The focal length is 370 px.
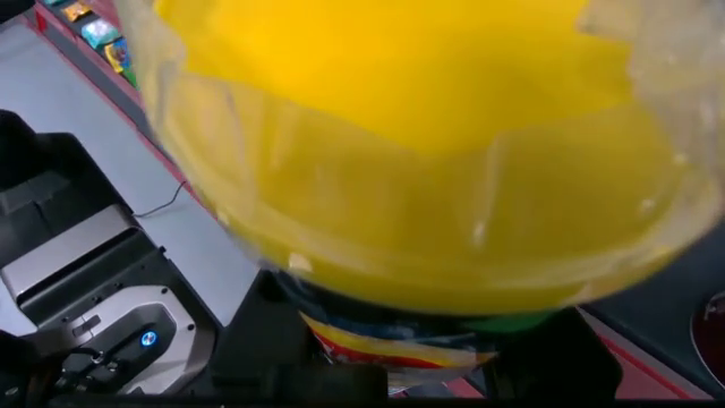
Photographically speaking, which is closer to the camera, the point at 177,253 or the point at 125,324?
the point at 125,324

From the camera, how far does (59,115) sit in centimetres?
153.8

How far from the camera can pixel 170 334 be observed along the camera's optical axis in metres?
0.398

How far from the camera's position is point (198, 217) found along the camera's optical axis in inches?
52.97

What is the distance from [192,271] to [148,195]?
13.71 inches

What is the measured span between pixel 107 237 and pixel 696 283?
1.821 feet

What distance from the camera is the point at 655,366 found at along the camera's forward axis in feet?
0.613

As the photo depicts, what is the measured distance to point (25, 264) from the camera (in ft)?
1.391

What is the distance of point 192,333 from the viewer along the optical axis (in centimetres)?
39.8

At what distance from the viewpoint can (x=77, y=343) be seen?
377mm

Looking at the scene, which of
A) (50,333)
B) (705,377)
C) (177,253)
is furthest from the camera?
(177,253)

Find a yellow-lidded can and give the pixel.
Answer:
(429, 136)

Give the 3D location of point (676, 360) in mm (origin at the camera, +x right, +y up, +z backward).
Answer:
(158, -78, -187)

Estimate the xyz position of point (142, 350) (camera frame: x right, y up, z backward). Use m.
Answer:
(-0.232, -0.153, -0.390)

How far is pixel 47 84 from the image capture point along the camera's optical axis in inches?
63.59

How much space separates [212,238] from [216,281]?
0.525ft

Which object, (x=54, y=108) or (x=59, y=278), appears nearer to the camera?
(x=59, y=278)
